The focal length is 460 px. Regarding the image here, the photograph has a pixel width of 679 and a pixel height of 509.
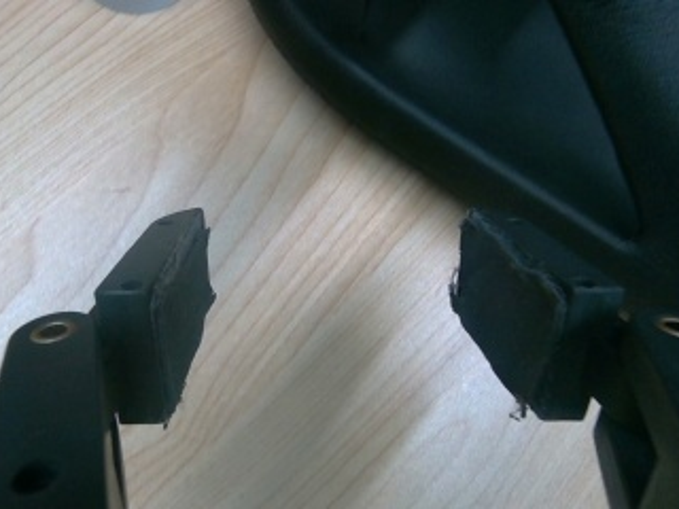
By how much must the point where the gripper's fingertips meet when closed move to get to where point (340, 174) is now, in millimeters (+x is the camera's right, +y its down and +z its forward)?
(4, -21, 40)

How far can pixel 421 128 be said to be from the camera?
0.134 metres

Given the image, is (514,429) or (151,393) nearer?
(151,393)

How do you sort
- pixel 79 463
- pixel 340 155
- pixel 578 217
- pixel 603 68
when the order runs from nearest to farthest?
pixel 79 463 < pixel 603 68 < pixel 578 217 < pixel 340 155

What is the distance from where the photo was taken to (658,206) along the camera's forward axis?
0.112m

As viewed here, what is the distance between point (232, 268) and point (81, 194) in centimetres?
5.3

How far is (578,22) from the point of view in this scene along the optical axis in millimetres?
102

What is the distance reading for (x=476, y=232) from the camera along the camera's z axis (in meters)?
0.099

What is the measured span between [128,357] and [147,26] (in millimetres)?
129

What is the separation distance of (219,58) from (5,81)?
71 millimetres

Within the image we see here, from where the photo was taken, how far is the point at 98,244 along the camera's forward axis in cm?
13.4

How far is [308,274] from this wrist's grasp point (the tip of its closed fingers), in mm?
33

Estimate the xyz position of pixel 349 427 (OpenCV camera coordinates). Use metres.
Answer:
(0.002, 0.048, 0.129)

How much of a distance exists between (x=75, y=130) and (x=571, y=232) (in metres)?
0.153

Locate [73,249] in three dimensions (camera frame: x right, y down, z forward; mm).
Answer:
(-81, -2, 133)

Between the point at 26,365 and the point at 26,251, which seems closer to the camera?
the point at 26,365

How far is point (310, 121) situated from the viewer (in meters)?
0.151

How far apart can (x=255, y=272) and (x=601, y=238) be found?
0.095 metres

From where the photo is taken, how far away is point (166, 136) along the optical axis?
0.145 meters

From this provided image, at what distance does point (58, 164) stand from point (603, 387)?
15.4 centimetres

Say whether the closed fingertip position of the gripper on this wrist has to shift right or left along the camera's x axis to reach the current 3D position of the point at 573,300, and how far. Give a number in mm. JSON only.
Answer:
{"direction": "right", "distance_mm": 40}

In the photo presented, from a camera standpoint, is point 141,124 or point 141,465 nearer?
point 141,465

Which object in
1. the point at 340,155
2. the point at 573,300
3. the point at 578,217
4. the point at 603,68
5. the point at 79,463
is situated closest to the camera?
the point at 79,463

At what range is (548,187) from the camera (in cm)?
12.8

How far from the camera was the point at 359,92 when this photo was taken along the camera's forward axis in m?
0.138

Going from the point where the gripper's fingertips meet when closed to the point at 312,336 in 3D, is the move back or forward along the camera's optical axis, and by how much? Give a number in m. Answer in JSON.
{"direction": "forward", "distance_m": 0.027}

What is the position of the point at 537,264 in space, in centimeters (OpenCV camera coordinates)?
(3.4, 0.2, 8.3)
